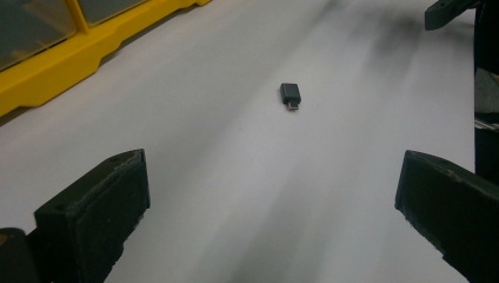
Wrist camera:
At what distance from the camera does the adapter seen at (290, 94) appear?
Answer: 8.3 inches
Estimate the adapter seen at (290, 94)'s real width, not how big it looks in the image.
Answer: 0.6 inches
